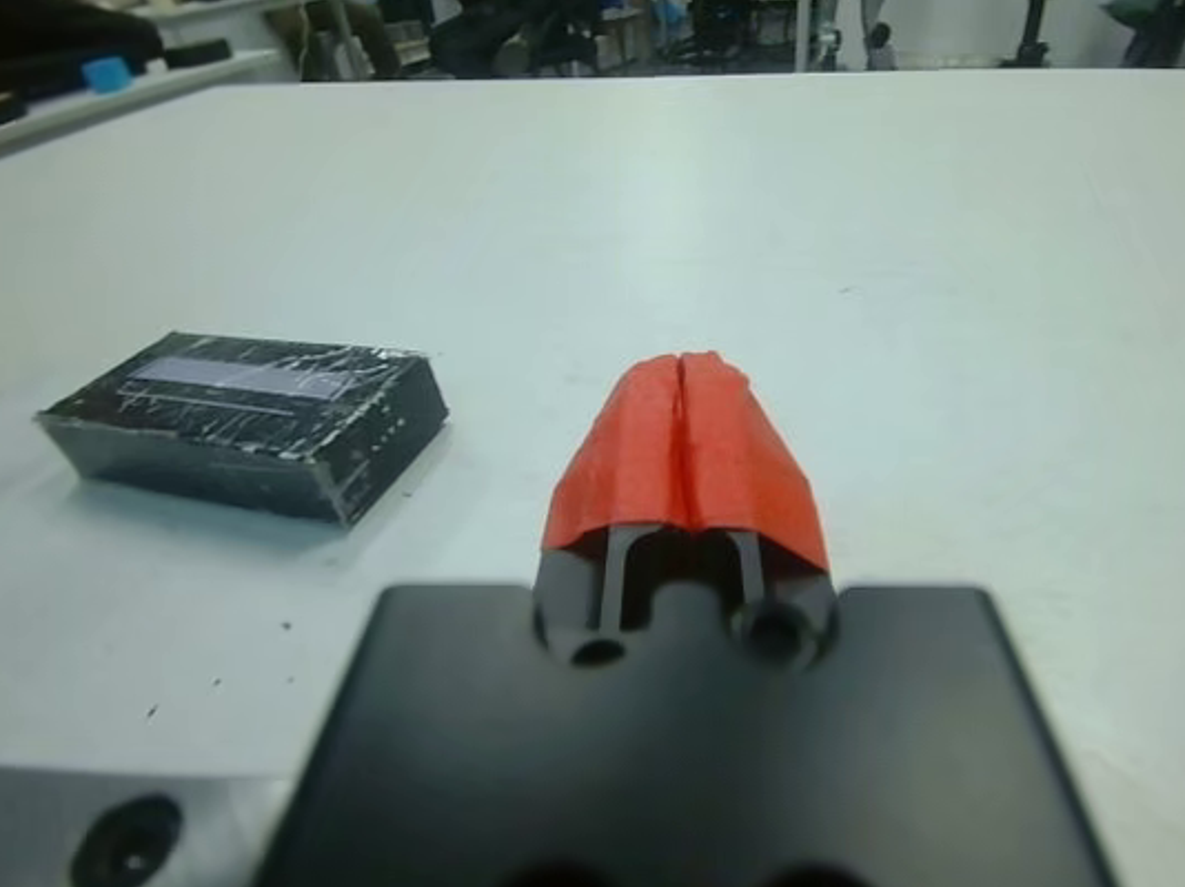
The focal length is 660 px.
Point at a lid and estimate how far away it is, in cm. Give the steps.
Position in the image: (242, 415)
Endpoints: (41, 411), (428, 443)
Size in pixels = sqrt((428 - 41)^2 + (443 - 411)^2) = 388 px
Physical size ≈ 12.4 cm
Distance from the camera = focal length * physical size / size in pixels = 660 * 12.4 / 388 = 21.1 cm
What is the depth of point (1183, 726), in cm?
12.5
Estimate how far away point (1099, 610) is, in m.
0.146
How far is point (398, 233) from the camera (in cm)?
36.2
